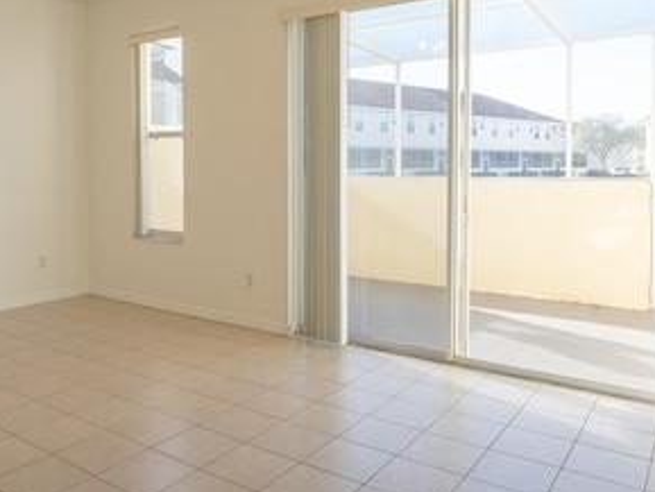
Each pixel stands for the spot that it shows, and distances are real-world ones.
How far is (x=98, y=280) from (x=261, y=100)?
2615 millimetres

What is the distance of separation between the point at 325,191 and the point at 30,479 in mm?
2643

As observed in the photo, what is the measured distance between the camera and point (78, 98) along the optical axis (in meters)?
5.72

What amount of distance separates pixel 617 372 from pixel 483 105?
5.78ft

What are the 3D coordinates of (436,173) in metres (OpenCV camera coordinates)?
(0.68, -0.49, 4.08)

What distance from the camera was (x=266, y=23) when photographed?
4.51m

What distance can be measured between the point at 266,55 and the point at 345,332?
83.7 inches

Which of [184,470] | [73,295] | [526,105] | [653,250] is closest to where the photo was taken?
[184,470]

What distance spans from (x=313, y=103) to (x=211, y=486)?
2765mm

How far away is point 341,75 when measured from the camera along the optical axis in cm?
428

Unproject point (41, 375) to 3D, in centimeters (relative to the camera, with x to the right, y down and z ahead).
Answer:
(-176, 78, 372)

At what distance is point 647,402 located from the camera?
356 centimetres

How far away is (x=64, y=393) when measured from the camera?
11.3 ft

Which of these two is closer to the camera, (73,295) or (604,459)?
(604,459)

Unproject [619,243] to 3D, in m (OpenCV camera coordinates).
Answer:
(2.17, -0.05, 4.93)

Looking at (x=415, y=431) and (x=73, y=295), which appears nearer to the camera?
(x=415, y=431)

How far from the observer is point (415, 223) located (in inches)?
167

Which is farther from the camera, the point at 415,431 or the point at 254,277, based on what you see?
the point at 254,277

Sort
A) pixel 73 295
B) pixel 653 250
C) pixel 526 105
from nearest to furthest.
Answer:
pixel 526 105
pixel 653 250
pixel 73 295

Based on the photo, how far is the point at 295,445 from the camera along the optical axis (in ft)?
9.62

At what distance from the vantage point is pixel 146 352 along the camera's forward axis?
4.21 metres

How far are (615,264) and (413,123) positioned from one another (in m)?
2.04

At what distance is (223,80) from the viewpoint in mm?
4783
